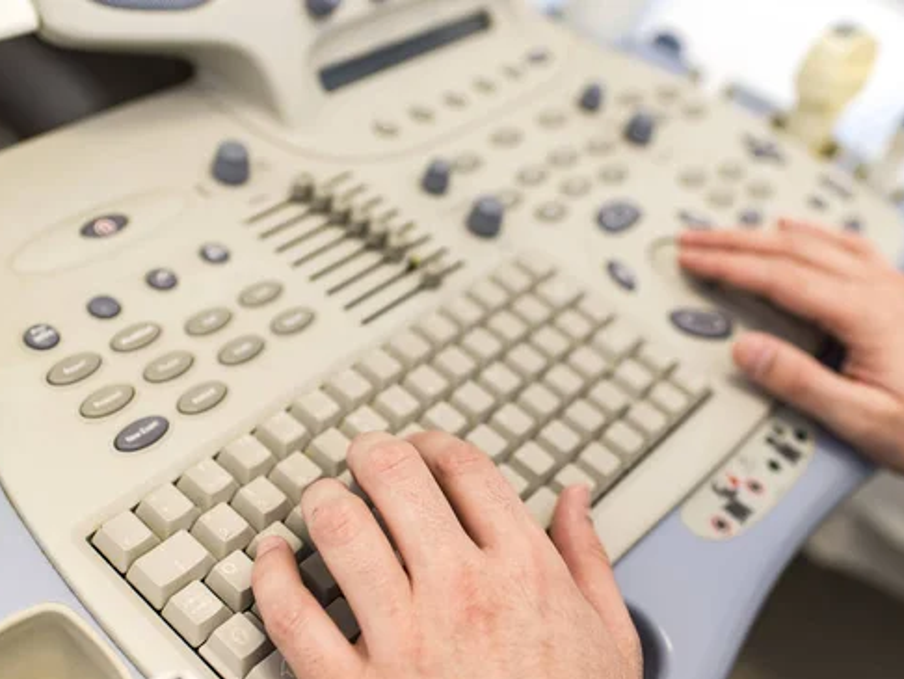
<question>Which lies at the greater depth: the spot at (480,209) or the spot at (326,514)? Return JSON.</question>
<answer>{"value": "spot at (480,209)"}</answer>
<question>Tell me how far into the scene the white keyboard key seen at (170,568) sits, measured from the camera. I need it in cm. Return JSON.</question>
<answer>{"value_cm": 51.4}</answer>
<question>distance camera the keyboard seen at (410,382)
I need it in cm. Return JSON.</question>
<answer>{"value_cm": 59.5}</answer>
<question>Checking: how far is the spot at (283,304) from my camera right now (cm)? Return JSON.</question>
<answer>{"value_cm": 61.3}</answer>
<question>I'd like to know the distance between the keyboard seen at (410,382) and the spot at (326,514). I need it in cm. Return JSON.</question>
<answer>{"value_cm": 8.9}</answer>
